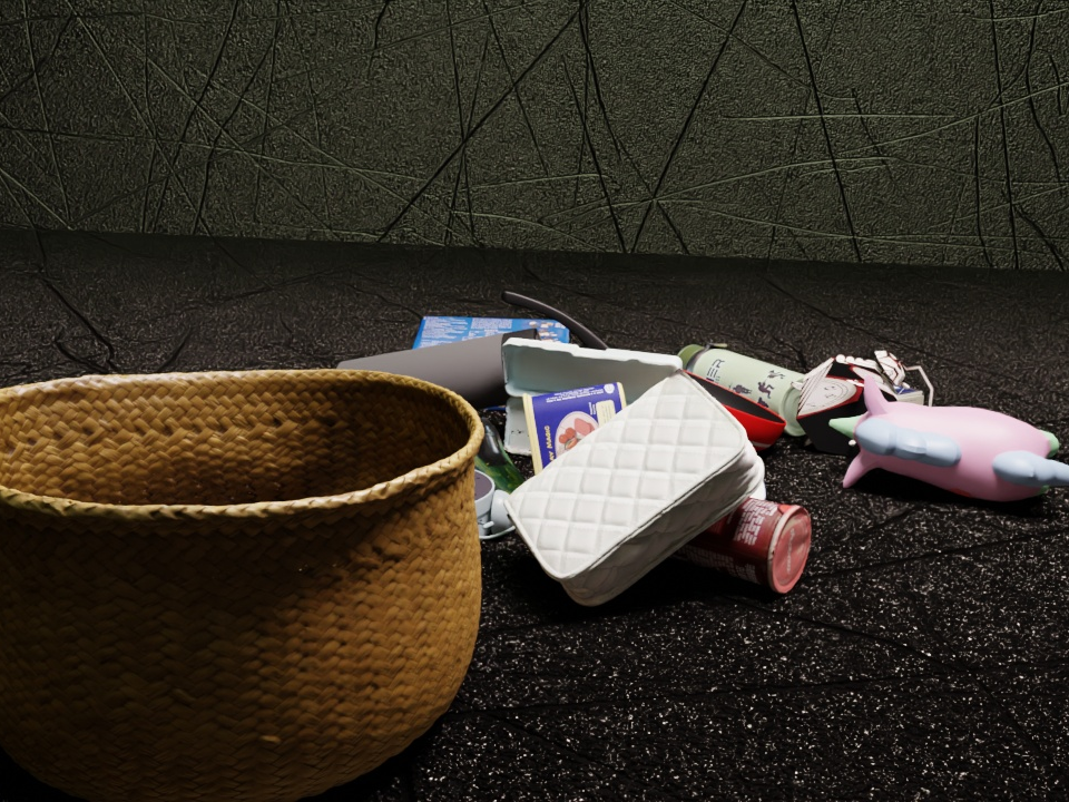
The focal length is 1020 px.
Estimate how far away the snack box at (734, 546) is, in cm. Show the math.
Edges: (683, 547), (795, 586)
Actual span across the line of sight: about 9.9 cm
Span in pixels = sqrt((795 - 683)^2 + (586 - 547)^2) = 119 px
Distance from the camera = focal length * actual span / span in pixels = 1020 * 9.9 / 119 = 84.9 cm
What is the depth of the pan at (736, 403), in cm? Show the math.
Edges: (515, 292), (775, 443)
Actual span across the line of sight: about 34.5 cm
Span in pixels = sqrt((775 - 515)^2 + (443 - 292)^2) = 301 px
Distance from the camera = focal length * actual span / span in pixels = 1020 * 34.5 / 301 = 116.9 cm
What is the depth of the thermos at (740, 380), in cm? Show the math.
Edges: (678, 352), (804, 434)
Actual span across the line of sight: about 19.6 cm
Span in pixels = sqrt((804 - 678)^2 + (434 - 352)^2) = 150 px
Distance from the camera = focal length * actual span / span in pixels = 1020 * 19.6 / 150 = 133.3 cm
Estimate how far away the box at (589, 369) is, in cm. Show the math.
Edges: (504, 368), (682, 368)
Actual span across the line of sight: about 19.1 cm
Span in pixels = 682 - 504 = 178 px
Distance from the camera = focal length * actual span / span in pixels = 1020 * 19.1 / 178 = 109.4 cm
